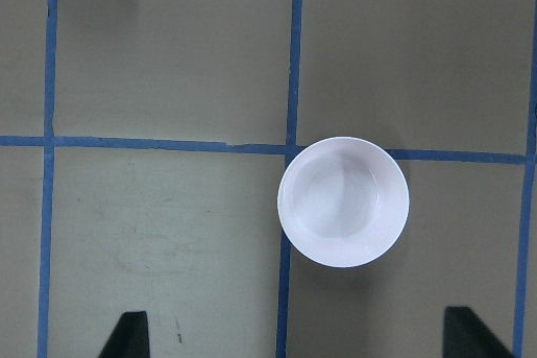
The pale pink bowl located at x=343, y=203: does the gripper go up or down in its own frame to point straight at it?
Down.
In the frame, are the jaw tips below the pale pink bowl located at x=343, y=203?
Yes.
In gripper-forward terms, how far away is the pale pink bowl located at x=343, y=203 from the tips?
31.2 cm.
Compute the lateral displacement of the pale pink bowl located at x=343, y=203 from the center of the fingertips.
7.2 cm right.
